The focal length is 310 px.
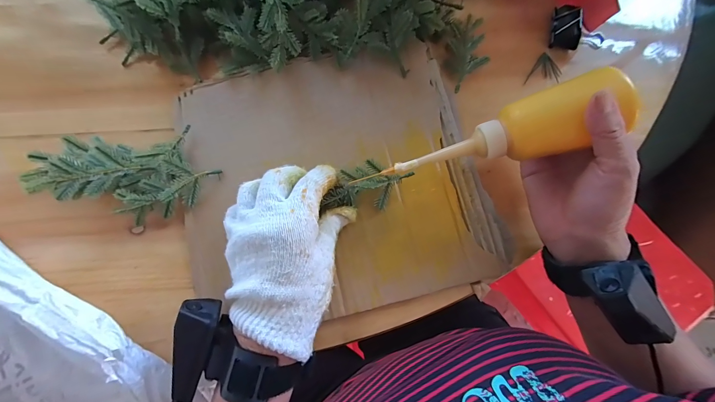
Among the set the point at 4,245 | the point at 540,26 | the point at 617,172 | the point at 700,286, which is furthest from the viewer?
the point at 700,286

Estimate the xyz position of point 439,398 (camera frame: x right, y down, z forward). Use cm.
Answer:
(6.0, 14.5, 22.9)

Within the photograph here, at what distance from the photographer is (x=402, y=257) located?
11.10 inches

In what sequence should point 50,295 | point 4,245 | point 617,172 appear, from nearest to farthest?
point 617,172, point 50,295, point 4,245

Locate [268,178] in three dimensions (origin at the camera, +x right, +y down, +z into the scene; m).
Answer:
(-0.070, -0.017, 0.245)

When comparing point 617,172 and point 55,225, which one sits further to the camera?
point 55,225

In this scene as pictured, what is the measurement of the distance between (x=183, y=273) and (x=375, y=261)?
175mm

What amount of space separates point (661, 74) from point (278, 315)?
433 mm

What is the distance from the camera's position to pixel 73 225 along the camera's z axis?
298 mm

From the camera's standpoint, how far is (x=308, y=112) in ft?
1.01

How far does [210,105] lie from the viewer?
0.31m

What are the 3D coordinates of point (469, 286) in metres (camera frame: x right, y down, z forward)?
(0.103, 0.078, 0.286)

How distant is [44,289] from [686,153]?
1322 millimetres

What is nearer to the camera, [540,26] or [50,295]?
[50,295]

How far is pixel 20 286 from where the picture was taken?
230mm

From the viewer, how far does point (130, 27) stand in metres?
0.30

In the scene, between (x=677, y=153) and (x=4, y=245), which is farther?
(x=677, y=153)

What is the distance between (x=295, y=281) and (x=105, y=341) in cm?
16.2

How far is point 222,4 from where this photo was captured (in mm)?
301

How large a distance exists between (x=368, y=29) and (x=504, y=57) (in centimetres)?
15.9

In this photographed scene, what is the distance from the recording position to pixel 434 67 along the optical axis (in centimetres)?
32.3

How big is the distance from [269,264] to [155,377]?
0.15 meters

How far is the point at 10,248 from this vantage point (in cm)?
28.5
